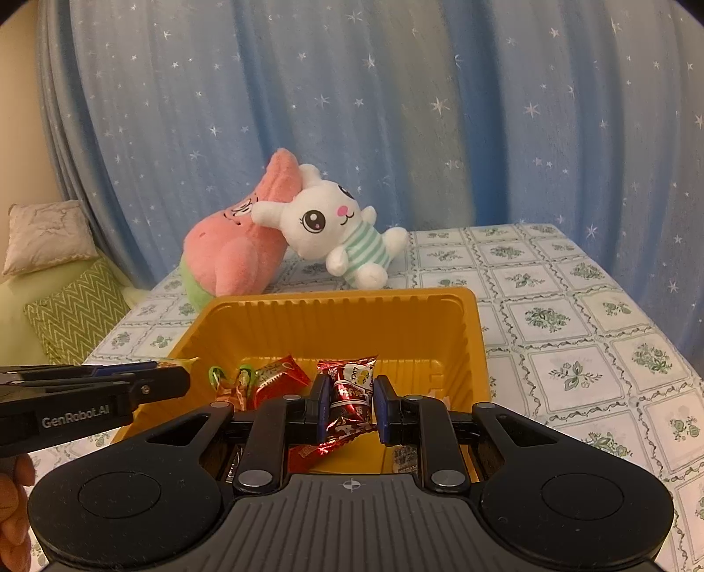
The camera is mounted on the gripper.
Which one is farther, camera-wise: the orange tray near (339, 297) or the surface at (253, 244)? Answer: surface at (253, 244)
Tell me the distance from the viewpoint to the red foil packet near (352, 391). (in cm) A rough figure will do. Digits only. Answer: 13
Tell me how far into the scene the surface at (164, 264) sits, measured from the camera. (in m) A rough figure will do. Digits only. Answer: 1.10
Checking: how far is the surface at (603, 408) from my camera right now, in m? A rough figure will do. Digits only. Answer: 0.21
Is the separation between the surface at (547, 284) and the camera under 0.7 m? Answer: Yes.
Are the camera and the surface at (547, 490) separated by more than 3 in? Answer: No.
